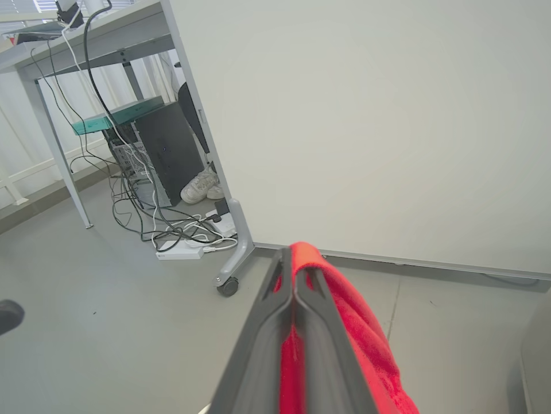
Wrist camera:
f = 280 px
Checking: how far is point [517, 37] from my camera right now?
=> approximately 43.9 centimetres
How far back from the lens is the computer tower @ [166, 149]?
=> approximately 158.8 centimetres
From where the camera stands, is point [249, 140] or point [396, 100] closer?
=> point [396, 100]
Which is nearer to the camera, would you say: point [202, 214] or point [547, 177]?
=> point [547, 177]
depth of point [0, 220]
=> approximately 181.4 centimetres
